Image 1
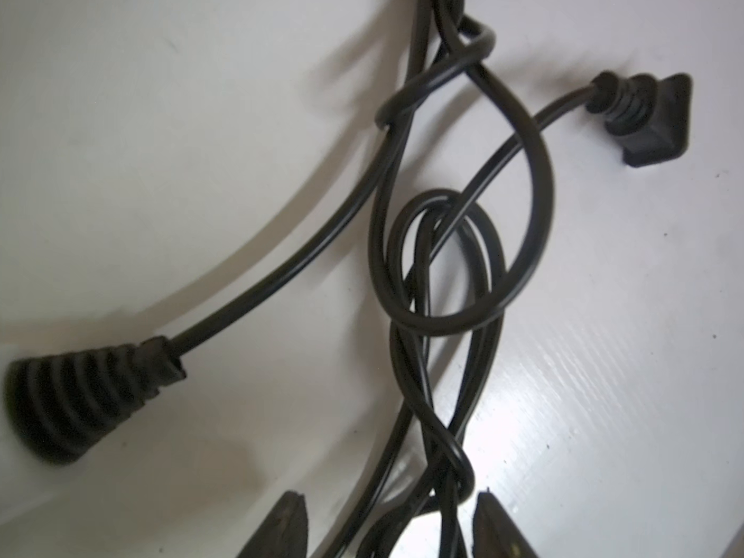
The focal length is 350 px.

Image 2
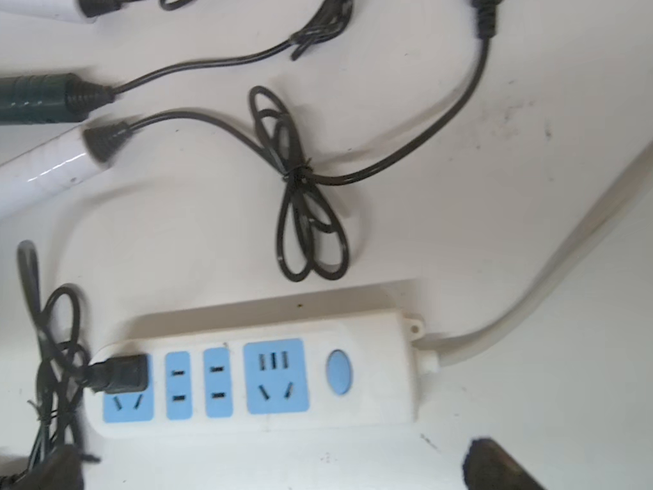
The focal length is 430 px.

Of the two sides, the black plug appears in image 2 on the left.
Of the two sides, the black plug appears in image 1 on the right.
